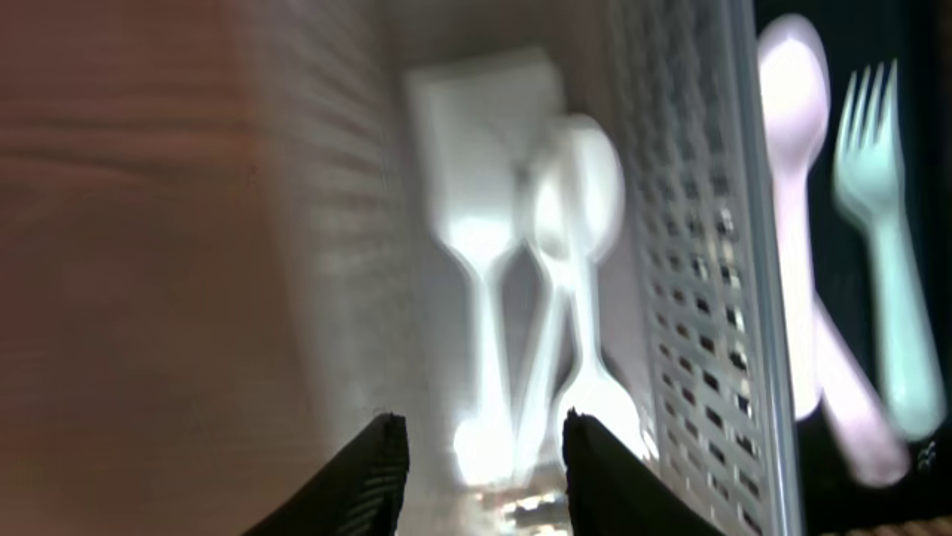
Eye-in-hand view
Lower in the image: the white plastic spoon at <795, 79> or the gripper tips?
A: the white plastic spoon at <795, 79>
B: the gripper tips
B
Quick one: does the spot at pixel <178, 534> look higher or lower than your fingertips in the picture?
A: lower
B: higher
A
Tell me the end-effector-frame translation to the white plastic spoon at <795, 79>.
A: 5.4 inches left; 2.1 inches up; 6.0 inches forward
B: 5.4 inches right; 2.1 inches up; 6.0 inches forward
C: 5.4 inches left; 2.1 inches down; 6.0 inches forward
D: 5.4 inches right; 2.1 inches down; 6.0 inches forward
B
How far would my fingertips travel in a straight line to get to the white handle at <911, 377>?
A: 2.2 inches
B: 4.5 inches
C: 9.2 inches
C
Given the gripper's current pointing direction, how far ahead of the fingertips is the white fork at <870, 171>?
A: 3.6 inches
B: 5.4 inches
B
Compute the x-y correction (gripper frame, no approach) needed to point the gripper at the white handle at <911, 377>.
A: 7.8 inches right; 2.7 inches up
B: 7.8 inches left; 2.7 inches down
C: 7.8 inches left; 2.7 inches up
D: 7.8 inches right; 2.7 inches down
D
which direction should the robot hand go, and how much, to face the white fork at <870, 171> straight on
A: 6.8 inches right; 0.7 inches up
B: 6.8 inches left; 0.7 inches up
A
